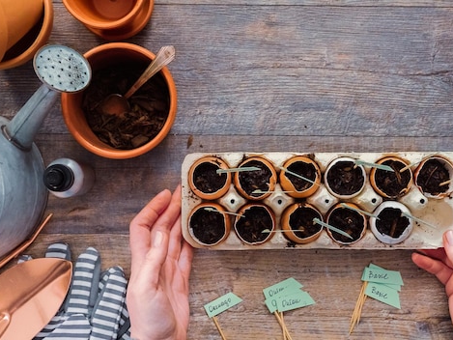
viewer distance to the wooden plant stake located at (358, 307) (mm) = 736
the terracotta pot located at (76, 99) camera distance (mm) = 680
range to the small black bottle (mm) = 666
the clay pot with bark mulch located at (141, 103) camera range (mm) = 710
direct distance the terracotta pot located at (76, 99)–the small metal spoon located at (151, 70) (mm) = 88
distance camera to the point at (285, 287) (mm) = 738
